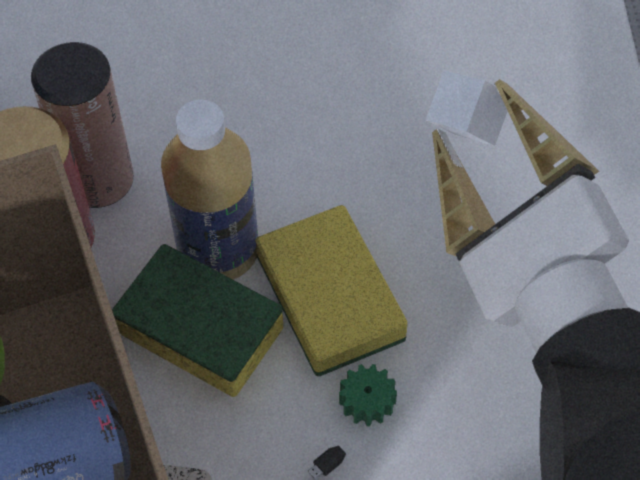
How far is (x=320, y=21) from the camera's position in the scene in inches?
44.39

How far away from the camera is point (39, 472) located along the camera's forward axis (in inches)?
31.73

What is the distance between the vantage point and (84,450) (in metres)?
0.82

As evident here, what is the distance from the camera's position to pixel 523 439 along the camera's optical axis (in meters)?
0.94

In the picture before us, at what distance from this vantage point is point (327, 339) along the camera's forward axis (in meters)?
0.95

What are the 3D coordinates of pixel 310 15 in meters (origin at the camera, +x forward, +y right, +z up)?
(1.131, -0.008, 0.180)

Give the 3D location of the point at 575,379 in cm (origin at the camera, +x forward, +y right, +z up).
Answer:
(78.1, 14.1, -7.7)

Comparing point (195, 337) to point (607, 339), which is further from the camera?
point (195, 337)

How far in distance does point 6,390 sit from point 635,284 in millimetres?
445

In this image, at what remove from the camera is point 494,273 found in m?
0.87

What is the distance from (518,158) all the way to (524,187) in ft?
0.09

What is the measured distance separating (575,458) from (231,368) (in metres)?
0.27

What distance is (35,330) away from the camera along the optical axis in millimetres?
982

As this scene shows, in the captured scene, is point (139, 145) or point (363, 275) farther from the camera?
point (139, 145)

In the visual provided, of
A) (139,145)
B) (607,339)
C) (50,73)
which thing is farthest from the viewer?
(139,145)

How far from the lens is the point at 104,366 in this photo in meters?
0.97

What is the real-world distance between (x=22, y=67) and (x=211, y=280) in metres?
0.27

